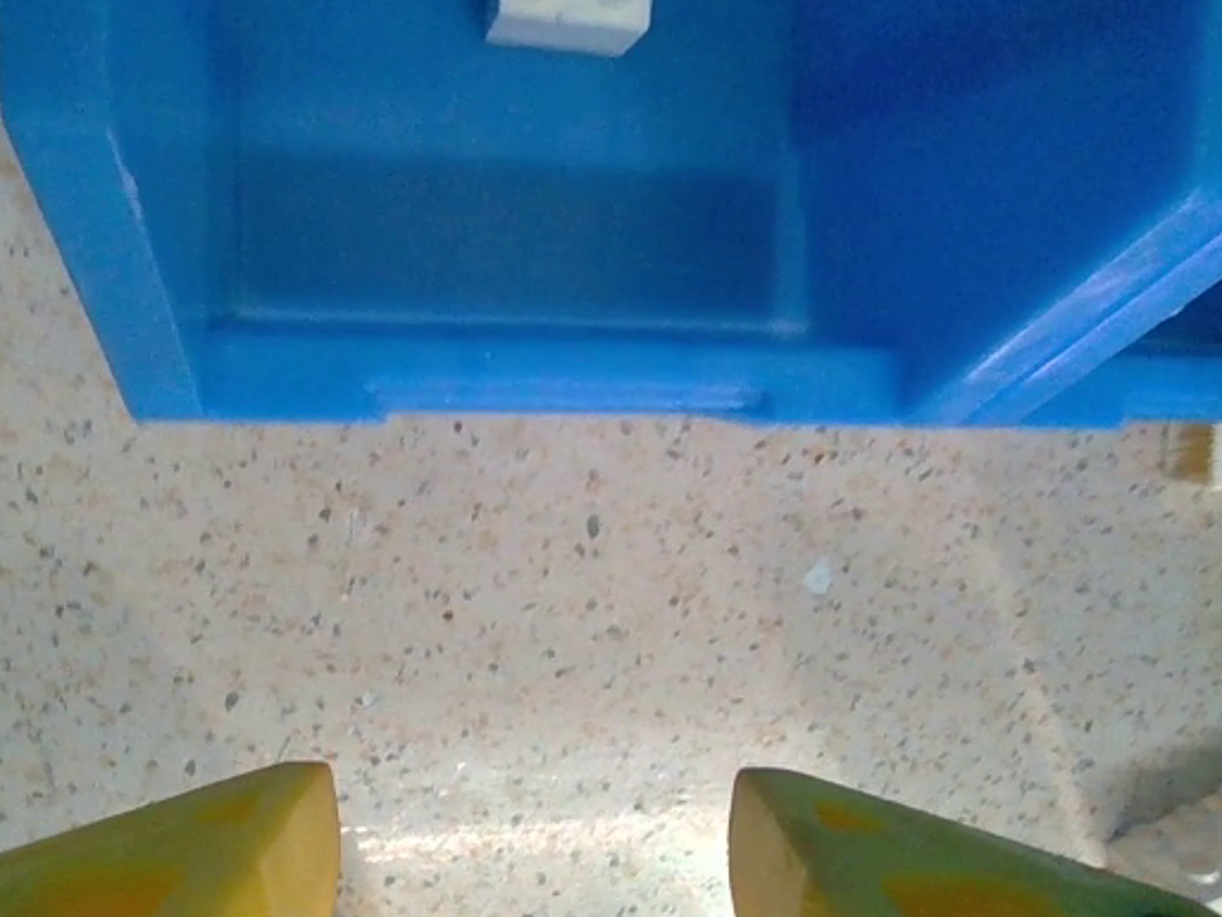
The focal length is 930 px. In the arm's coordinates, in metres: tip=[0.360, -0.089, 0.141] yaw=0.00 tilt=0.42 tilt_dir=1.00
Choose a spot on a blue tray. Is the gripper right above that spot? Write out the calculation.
Blue tray: pixel (913, 156)
Where the gripper would land: (406, 553)
Gap right in the image ≈ 0.100 m
Gap up in the image ≈ 0.086 m
Image right, in the arm's axes = (cos(yaw), sin(yaw)) = (cos(0.00), sin(0.00)) = (1.000, 0.000)
Image up, in the arm's axes = (-sin(yaw), cos(yaw)) = (0.000, 1.000)
Move = gap right × image right + gap up × image up = 0.100 × (1.000, 0.000) + 0.086 × (0.000, 1.000) = (0.100, 0.086) m
Target = tip + move = (0.360, -0.089) + (0.100, 0.086) = (0.460, -0.003) m
Distance to move = √(0.100² + 0.086²) = 0.132 m
Lined up (within 0.02 m)? 0.132 ≥ 0.02, so no
